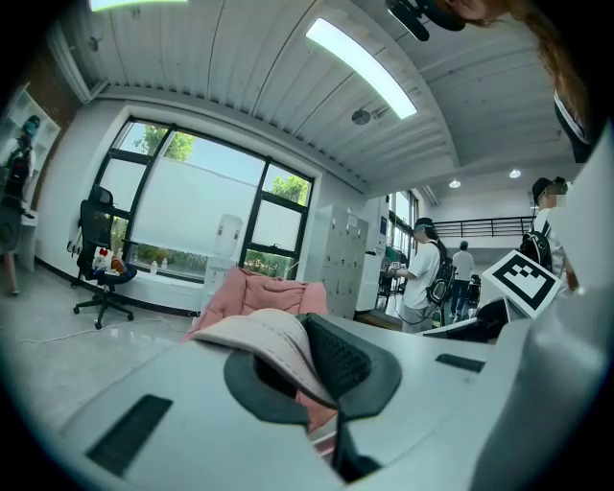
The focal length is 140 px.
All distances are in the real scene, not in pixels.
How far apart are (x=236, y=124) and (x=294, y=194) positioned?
148.0cm

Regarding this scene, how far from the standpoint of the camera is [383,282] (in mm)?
3221

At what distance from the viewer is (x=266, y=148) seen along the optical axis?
2028 millimetres

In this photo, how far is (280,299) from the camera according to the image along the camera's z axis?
842mm

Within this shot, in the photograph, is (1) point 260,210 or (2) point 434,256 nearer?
(2) point 434,256

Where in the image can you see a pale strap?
(271, 338)

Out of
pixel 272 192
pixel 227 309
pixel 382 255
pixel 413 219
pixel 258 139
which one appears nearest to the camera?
pixel 227 309

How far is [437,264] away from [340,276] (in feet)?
4.281

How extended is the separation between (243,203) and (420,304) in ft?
8.292

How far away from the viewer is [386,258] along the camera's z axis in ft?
11.857

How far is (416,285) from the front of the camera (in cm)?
111.4

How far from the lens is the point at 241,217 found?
208.7 centimetres

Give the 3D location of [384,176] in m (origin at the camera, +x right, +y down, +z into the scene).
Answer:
(1.681, -1.400, 2.681)

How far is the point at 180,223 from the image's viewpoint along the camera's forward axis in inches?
64.11

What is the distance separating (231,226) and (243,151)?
1440mm

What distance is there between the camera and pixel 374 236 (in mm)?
3369

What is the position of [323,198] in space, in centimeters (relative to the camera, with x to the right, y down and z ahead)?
(35.0, -80.0, 254.2)

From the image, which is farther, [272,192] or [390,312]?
[390,312]
